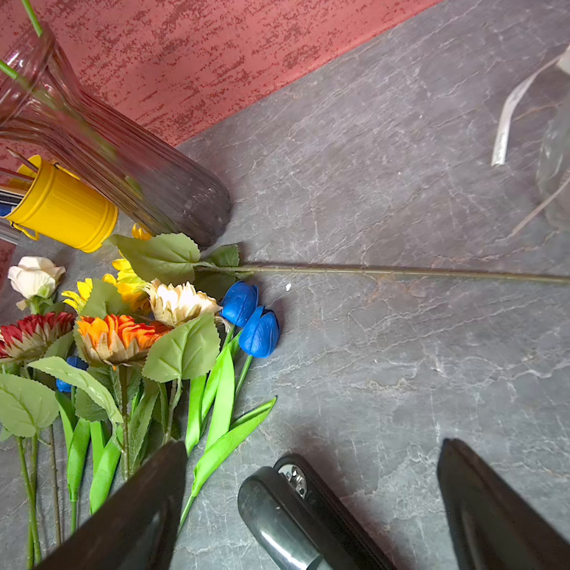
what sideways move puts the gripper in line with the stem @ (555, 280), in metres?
Right: 0.172 m.
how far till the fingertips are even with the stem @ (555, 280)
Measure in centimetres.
13.8 cm.
